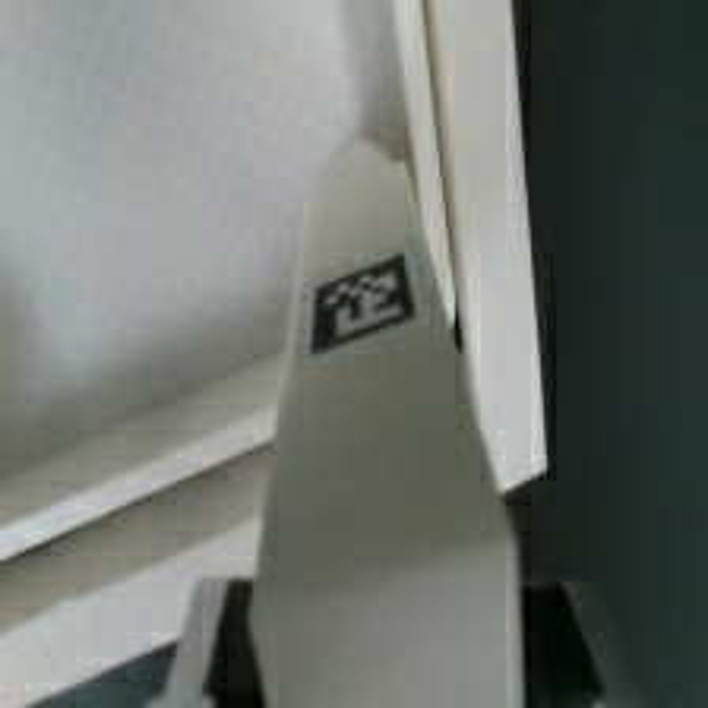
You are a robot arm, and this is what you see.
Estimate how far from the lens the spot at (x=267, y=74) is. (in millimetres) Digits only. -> 170
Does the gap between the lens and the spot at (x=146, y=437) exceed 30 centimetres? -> no
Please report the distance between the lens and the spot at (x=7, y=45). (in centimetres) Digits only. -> 16.5
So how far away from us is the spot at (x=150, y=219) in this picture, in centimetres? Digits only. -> 18.0
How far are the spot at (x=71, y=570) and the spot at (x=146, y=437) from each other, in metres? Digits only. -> 0.043
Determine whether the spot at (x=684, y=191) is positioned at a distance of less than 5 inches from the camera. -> no
